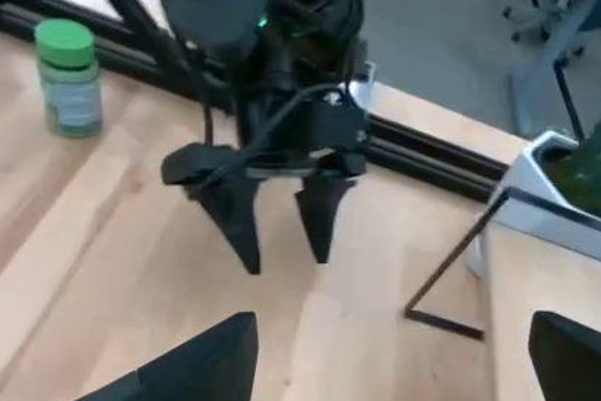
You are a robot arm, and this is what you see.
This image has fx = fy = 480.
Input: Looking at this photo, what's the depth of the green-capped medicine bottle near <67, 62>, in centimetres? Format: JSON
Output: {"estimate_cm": 40.5}
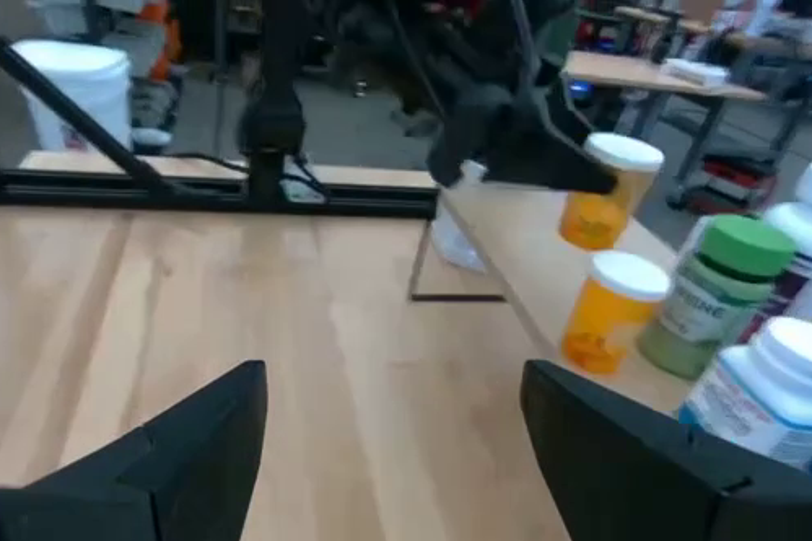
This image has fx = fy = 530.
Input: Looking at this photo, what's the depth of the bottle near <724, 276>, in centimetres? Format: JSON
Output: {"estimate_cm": 29.8}
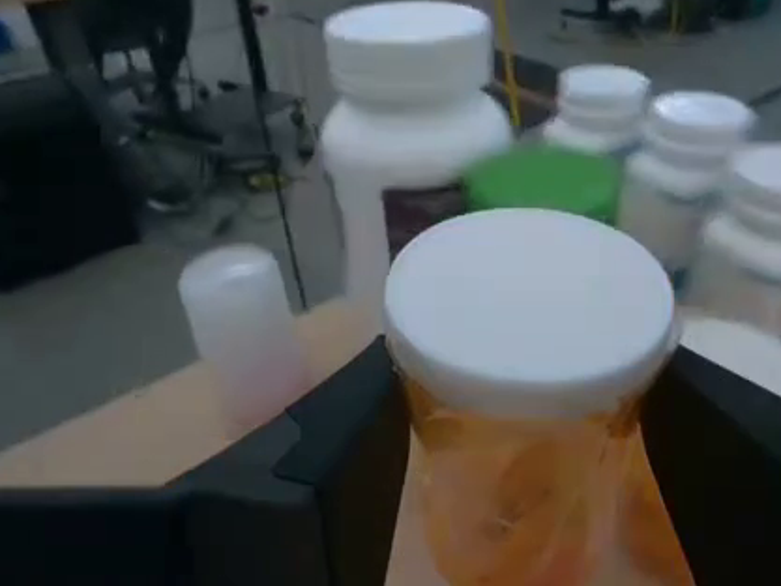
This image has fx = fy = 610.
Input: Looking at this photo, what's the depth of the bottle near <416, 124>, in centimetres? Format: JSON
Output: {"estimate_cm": 18.8}
